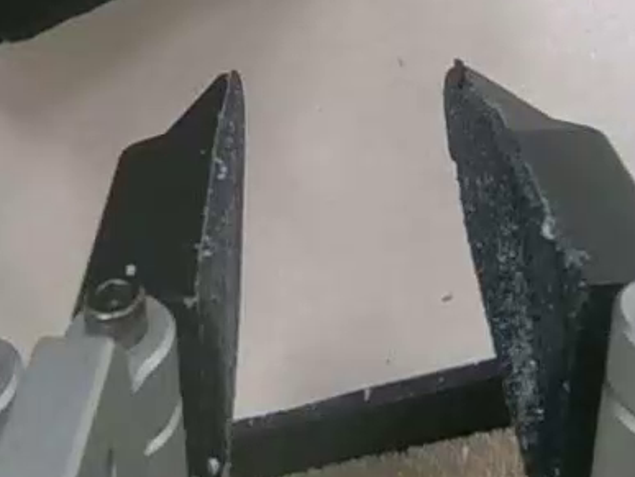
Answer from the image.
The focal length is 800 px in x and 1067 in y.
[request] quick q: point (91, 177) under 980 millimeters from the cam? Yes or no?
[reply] Yes.
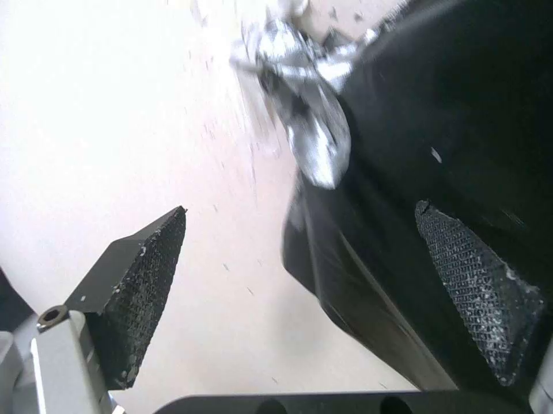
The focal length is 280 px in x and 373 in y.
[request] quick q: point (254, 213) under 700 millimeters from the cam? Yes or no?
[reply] Yes.
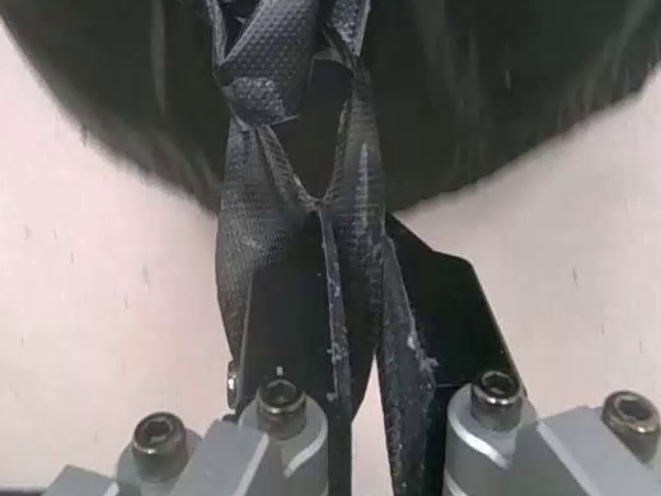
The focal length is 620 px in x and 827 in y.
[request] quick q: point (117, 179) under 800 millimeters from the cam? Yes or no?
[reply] Yes.
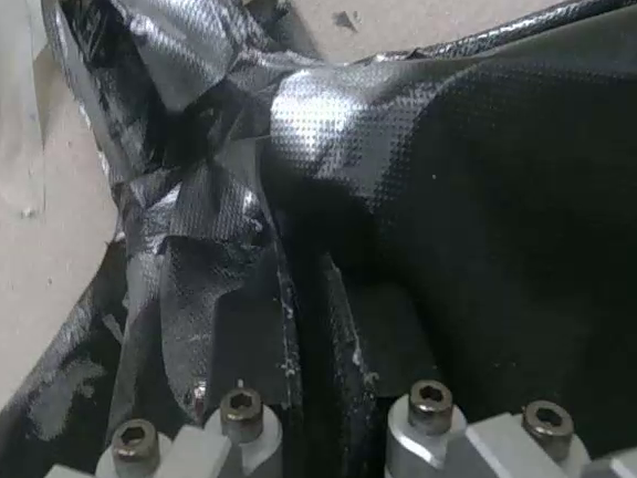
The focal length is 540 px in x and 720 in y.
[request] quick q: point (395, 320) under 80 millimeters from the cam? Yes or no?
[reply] No.
